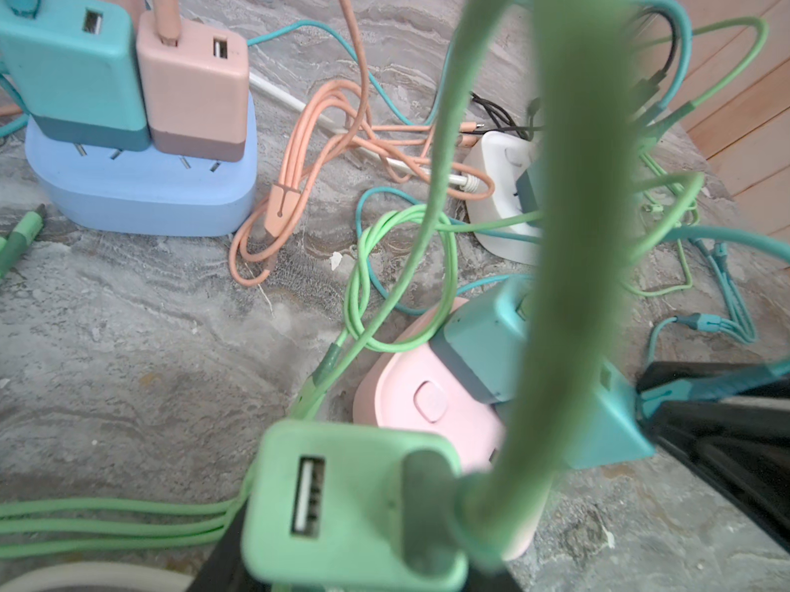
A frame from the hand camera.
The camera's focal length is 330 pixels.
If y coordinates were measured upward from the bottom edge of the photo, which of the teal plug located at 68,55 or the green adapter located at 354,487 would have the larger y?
the teal plug
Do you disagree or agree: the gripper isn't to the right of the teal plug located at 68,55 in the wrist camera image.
disagree
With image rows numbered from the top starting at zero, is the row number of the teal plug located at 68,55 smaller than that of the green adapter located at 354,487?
yes
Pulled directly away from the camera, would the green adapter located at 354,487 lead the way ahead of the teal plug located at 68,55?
no
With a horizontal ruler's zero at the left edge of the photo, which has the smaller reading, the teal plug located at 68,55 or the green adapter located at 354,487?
the teal plug
